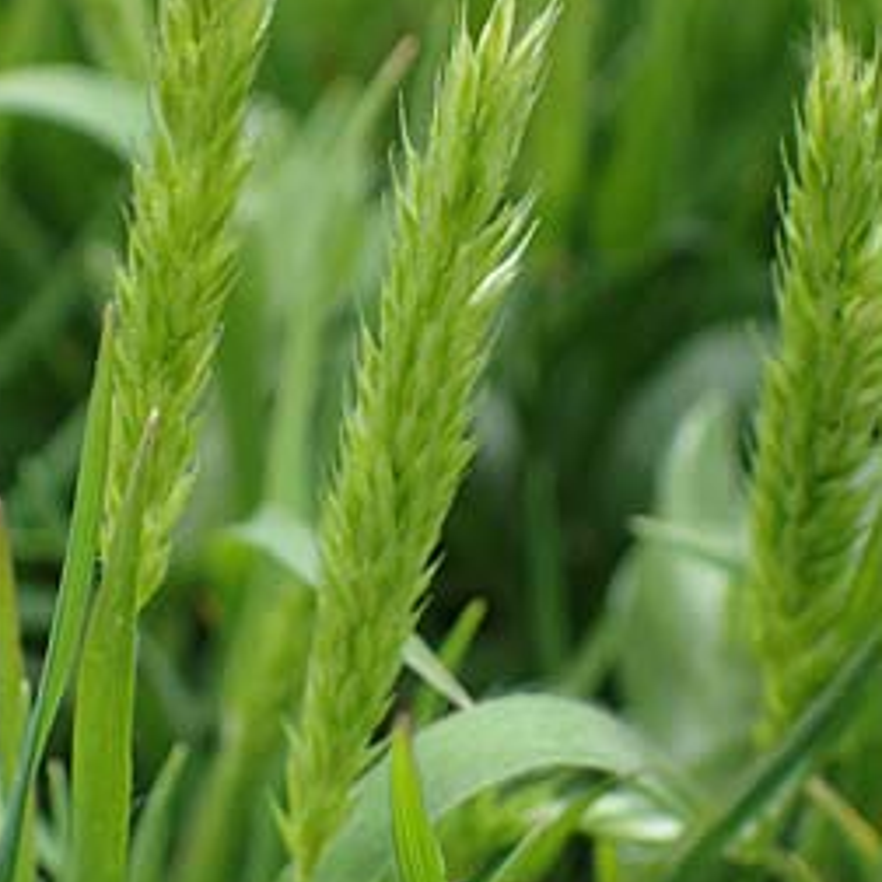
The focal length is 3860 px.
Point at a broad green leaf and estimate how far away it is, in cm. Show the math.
Position in the image: (477, 771)
Endpoints: (316, 873), (614, 719)
Apparent span = √((614 − 316)² + (873 − 719)²) = 335 px
True span ≈ 2.4 cm
Depth = focal length × true span / apparent span = 3860 × 2.4 / 335 = 27.7 cm
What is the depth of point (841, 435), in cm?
25.8
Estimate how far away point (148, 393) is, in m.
0.24
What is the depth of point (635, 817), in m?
0.31
